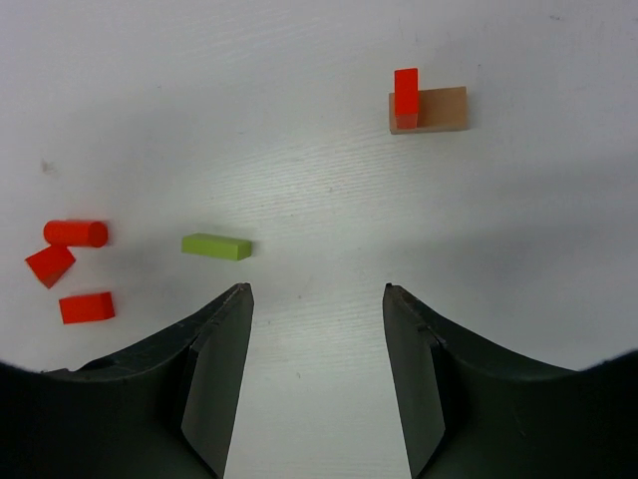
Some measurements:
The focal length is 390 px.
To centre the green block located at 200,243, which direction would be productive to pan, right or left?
left

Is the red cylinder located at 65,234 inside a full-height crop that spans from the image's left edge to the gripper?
yes

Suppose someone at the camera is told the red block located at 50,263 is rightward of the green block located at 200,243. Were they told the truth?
no

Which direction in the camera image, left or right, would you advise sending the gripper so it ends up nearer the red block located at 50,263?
left

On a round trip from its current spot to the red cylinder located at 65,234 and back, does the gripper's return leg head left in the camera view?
no

